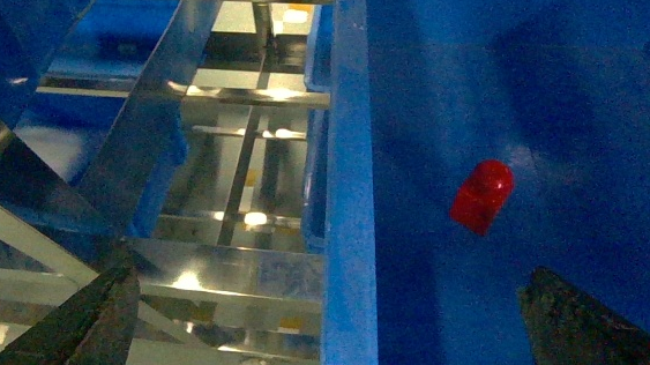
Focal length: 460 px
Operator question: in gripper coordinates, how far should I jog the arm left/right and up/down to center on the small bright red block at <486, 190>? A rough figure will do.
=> Right: 13 centimeters and down: 10 centimeters.
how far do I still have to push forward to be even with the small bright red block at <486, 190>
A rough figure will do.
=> Approx. 20 centimeters.
